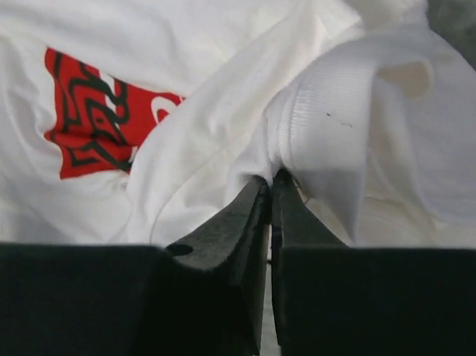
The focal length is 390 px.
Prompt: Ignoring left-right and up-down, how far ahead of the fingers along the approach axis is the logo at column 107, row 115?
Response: ~14.2 centimetres.

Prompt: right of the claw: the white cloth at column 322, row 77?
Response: Yes.

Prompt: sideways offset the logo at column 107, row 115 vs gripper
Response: Left by 15.2 centimetres.

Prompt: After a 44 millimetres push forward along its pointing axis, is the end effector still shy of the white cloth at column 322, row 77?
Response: No.

